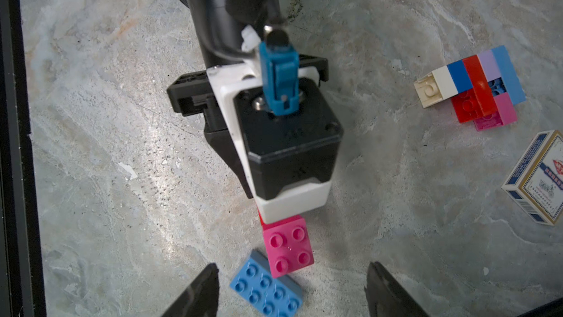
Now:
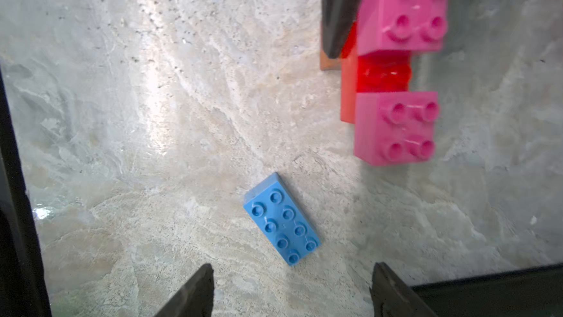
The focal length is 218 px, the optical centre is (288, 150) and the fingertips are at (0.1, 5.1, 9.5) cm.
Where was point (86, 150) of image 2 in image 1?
[95, 302]
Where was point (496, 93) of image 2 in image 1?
[399, 177]
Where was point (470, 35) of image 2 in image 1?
[362, 144]
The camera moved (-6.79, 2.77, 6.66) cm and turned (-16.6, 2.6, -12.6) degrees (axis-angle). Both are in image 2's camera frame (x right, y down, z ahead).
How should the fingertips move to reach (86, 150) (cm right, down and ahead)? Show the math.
Match in image 1: (95, 302)
Lens distortion: small, but non-square pixels can throw off triangulation
Estimated depth ≈ 15.4 cm
Right of the camera ≈ -14.4 cm
Down from the camera ≈ 0.1 cm
From the fingertips = (right, down, depth) - fingertips = (-14.4, 0.1, 15.4) - (0.1, 5.1, 9.5) = (-14.5, -5.0, 5.9) cm
Would closing now pinch that exact spot? no
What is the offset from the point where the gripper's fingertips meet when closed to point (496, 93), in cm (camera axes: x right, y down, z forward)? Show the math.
Match in image 1: (399, 177)
Lens distortion: small
Without the rotation = (399, 177) rotated by (16.6, -2.6, 12.6) degrees = (384, 136)
Shift in x = 384 - 496 = -112 px
Pixels from centre = 384 - 288 = 96 px
Depth = (focal length × move right - pixels from centre × move ahead) / shift = (218 × (-6.79) - 96 × 6.66) / (-112) = (-1480.22 - 639.36) / (-112) = -2119.58 / (-112) = 18.9 cm
Right of the camera ≈ 18.0 cm
Down from the camera ≈ -4.6 cm
From the fingertips = (right, down, depth) - fingertips = (18.0, -4.6, 18.9) - (0.1, 5.1, 9.5) = (17.9, -9.7, 9.4) cm
Would closing now pinch that exact spot? no
